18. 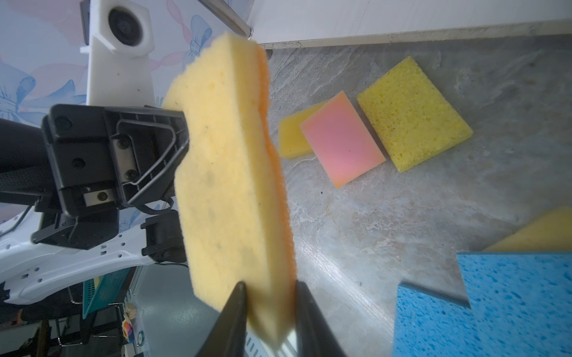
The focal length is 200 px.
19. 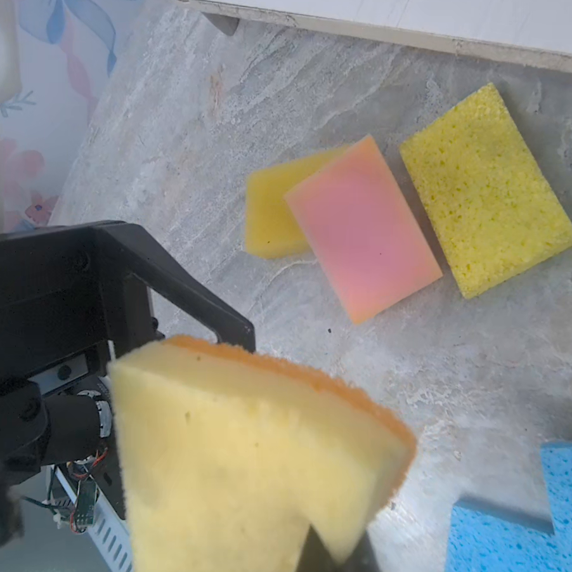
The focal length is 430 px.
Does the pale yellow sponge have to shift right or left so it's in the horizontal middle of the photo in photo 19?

Left.

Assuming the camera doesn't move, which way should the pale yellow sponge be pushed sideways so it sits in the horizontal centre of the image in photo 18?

Left.

